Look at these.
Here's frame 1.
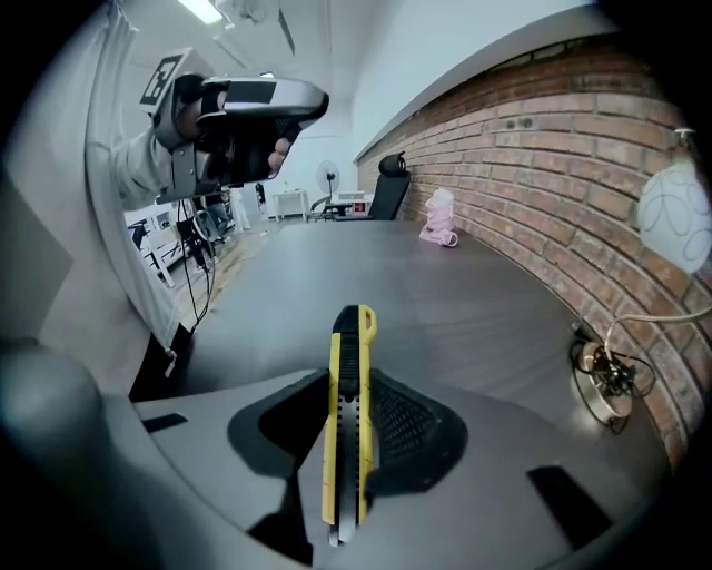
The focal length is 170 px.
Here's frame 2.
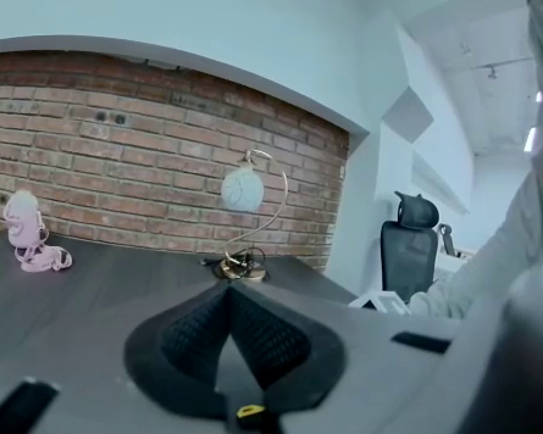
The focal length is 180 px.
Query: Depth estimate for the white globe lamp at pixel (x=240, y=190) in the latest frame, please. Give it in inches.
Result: 19.9
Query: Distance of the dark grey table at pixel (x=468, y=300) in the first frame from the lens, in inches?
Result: 11.0
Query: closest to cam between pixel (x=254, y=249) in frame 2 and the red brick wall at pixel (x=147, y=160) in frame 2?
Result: red brick wall at pixel (x=147, y=160) in frame 2
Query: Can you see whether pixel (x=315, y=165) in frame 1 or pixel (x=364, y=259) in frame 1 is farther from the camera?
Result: pixel (x=315, y=165) in frame 1
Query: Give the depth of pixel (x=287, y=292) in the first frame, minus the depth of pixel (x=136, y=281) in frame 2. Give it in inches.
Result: -2.8
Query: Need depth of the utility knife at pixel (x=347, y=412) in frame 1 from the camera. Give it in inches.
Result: 3.8
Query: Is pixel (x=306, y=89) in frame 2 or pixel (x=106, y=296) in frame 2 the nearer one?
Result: pixel (x=106, y=296) in frame 2
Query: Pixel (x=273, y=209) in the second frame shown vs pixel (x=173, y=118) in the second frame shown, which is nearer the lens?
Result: pixel (x=173, y=118) in the second frame shown
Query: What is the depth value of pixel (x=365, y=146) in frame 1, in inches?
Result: 77.0
